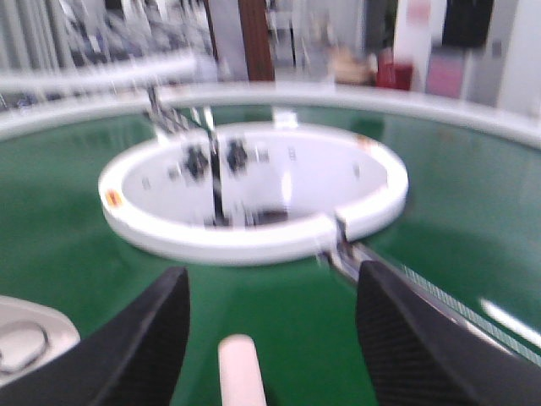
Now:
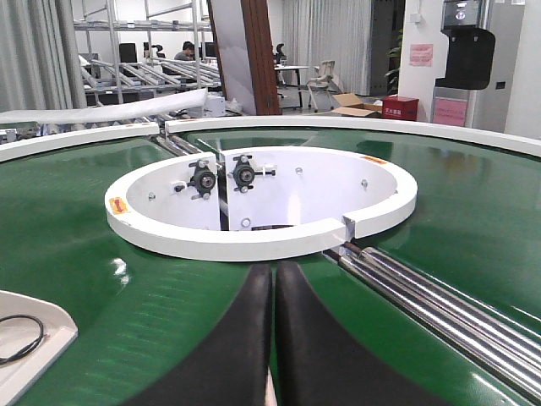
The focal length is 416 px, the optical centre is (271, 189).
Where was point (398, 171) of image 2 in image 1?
[389, 161]
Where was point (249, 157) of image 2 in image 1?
[243, 143]
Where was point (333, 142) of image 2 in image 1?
[327, 119]
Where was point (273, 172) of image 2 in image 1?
[266, 155]
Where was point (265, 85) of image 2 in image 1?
[258, 46]
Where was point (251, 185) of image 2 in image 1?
[244, 168]
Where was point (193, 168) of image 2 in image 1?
[186, 155]
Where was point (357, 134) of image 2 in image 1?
[351, 111]
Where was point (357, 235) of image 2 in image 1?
[348, 235]
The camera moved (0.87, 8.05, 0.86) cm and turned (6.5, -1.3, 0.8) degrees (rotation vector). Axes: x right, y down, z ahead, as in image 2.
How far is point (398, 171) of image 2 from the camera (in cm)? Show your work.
In image 1: (389, 161)
Lens distortion: small
With the camera's turn undone = (389, 161) rotated by (-6.5, 1.3, -0.8) degrees = (399, 207)
Parallax in y = 207 - 171 = 36 px
Pixels from centre = 207 - 189 = 18 px
Depth = (focal length × move down - pixels from centre × move ahead) / parallax = (416 × 8.05 - 18 × 0.86) / 36 = (3348.8 - 15.48) / 36 = 3333.32 / 36 = 92.6 cm
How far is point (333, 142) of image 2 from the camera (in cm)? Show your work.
In image 1: (327, 119)
Lens distortion: small
With the camera's turn undone = (327, 119) rotated by (-6.5, 1.3, -0.8) degrees = (335, 166)
Parallax in y = 166 - 142 = 24 px
Pixels from centre = 166 - 189 = -23 px
Depth = (focal length × move down - pixels from centre × move ahead) / parallax = (416 × 8.05 - (-23) × 0.86) / 24 = (3348.8 - (-19.78)) / 24 = 3368.58 / 24 = 140.4 cm
